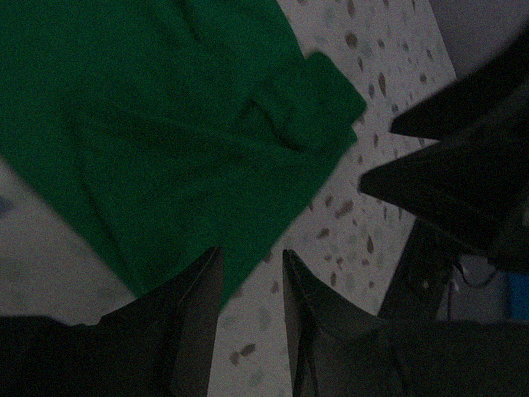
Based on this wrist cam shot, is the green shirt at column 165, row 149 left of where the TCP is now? Yes.
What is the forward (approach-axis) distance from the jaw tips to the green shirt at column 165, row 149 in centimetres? 6.8
